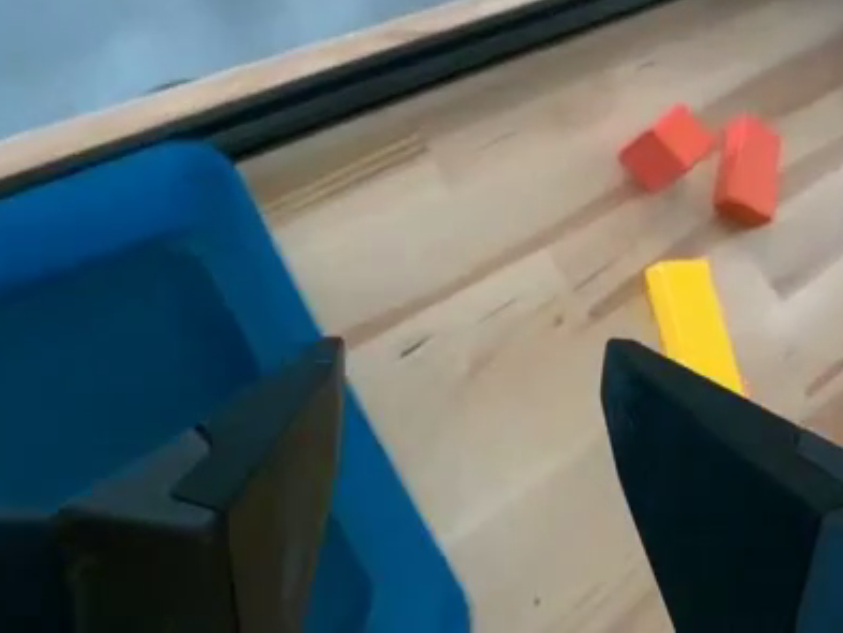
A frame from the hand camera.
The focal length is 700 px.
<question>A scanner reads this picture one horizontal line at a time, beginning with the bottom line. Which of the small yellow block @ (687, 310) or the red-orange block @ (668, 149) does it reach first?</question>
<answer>The small yellow block.</answer>
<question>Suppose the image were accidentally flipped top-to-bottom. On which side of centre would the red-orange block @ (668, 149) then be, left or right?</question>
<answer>Right.</answer>
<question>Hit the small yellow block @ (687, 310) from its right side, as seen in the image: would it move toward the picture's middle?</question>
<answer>Yes.</answer>
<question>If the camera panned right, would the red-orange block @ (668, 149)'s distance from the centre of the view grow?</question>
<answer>No.</answer>
